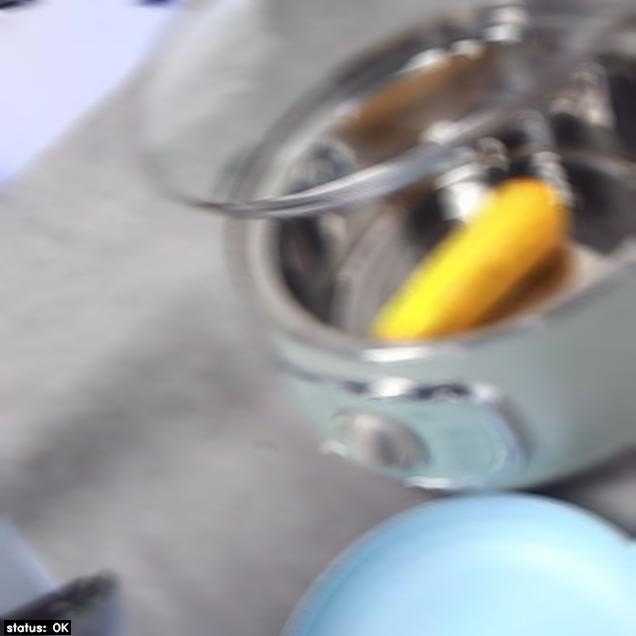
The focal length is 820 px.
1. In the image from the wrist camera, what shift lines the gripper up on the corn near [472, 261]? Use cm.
right: 3 cm / up: 0 cm
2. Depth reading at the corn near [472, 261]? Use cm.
approximately 42 cm
